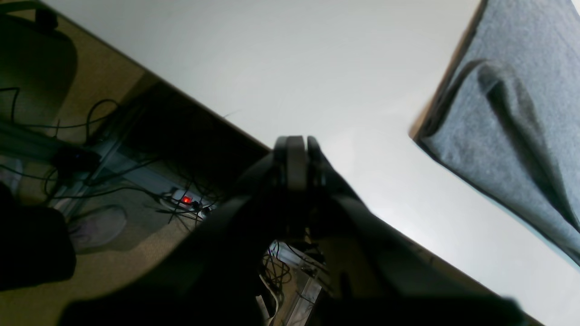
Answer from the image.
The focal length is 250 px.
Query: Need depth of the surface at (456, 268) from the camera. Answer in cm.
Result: approximately 21.8 cm
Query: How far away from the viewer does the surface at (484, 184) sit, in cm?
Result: approximately 23.4 cm
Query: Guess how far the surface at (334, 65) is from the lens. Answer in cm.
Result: approximately 22.1 cm
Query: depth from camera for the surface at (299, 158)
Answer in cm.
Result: approximately 10.4 cm
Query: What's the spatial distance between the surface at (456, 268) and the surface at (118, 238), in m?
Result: approximately 0.961 m
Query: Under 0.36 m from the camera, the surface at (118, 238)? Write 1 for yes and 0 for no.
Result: 0
